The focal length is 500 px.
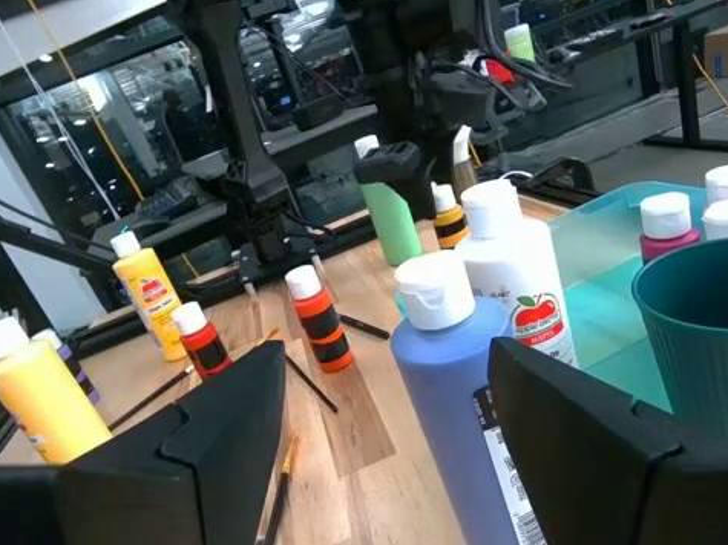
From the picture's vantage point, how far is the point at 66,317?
10.281ft

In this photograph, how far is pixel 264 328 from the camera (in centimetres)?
60.8

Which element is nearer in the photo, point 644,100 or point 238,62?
point 238,62

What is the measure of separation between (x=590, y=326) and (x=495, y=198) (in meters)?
0.206

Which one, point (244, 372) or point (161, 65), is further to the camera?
point (161, 65)

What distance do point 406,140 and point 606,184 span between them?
2709mm

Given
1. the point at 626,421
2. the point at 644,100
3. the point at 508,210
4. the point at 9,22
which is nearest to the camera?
the point at 626,421

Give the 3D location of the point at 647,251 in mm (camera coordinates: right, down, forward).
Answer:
(189, -14, 335)

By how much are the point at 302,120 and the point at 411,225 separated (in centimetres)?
73.4

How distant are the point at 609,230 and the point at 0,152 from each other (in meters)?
3.525

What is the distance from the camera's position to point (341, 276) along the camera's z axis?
0.681 meters

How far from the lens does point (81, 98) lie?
323.7cm

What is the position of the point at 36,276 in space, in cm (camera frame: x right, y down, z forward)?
(-206.3, 2.4, 302.5)

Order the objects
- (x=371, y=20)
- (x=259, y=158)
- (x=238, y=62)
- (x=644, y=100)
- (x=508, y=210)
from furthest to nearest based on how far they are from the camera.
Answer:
(x=644, y=100), (x=259, y=158), (x=238, y=62), (x=371, y=20), (x=508, y=210)

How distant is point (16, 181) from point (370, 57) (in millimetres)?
3302

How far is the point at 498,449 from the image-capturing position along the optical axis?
0.199 meters

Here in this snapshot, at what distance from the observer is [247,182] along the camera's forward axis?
2.210 ft

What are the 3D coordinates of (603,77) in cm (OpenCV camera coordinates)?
(175.8, -144.0, 368.9)

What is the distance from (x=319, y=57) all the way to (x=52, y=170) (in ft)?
6.549

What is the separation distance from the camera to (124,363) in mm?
664

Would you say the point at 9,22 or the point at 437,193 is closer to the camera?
the point at 437,193

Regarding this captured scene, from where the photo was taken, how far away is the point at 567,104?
3678mm

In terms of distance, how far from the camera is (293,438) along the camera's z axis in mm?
393
